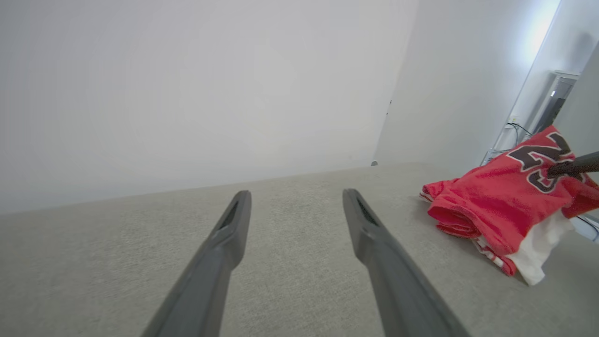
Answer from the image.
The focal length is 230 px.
### What is the distance between the camera and the pale wall @ (187, 84) (m)? Just the number.
0.427

### does point (370, 94) sit closer to the lens than point (461, 238) does
(yes/no)
no

### i need the depth for point (110, 145)
(Unit: m) Just the number.
0.410

### How far is point (480, 198) from where the picture was taken (m)? Just the number.
0.305

### Quick one: depth of point (177, 204) (m)? Just the number.
0.312

